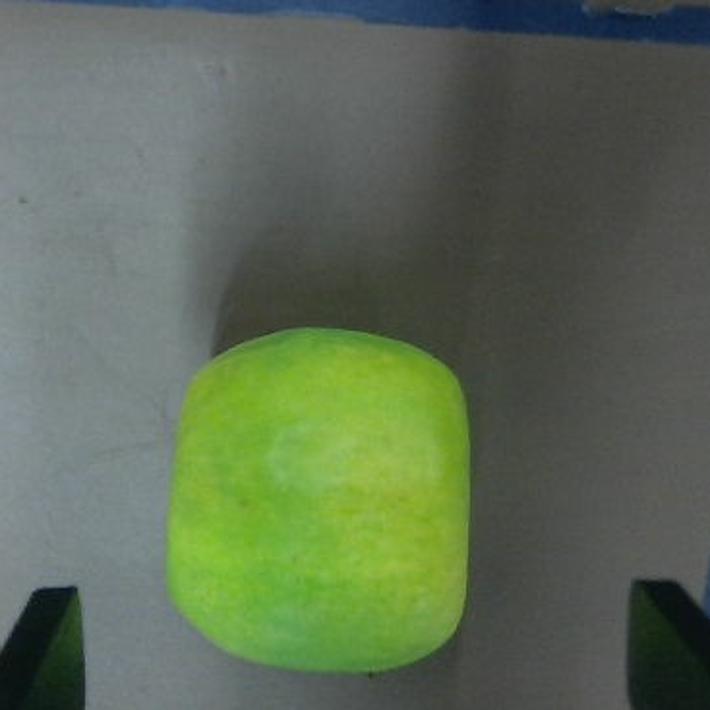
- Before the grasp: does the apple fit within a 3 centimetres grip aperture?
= Nope.
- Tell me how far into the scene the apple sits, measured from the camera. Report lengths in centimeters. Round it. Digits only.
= 18
